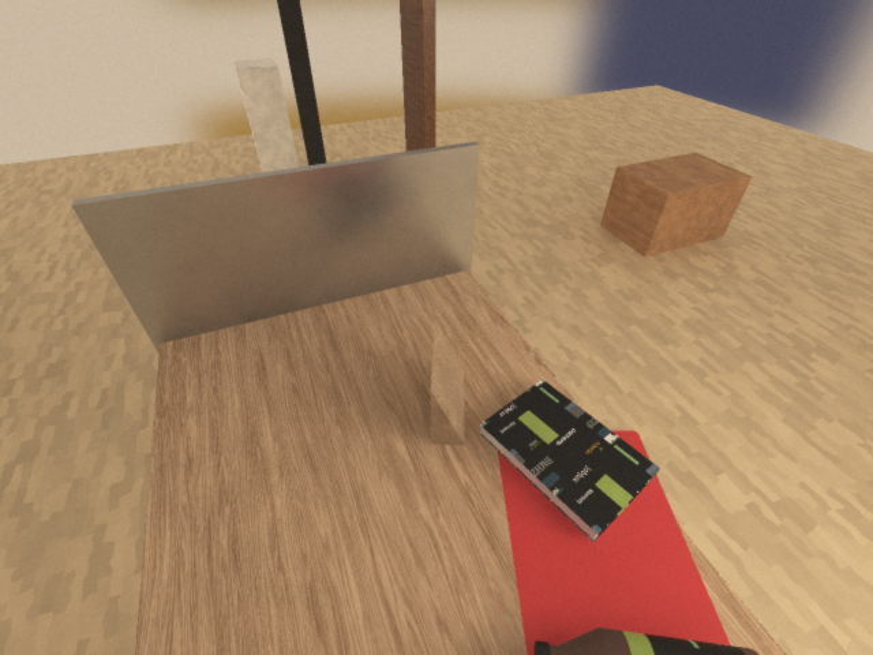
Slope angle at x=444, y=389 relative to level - 68 degrees
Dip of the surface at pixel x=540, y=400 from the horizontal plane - 0 degrees
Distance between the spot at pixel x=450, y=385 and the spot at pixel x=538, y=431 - 16cm
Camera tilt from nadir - 48 degrees
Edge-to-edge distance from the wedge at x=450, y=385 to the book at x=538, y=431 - 2cm
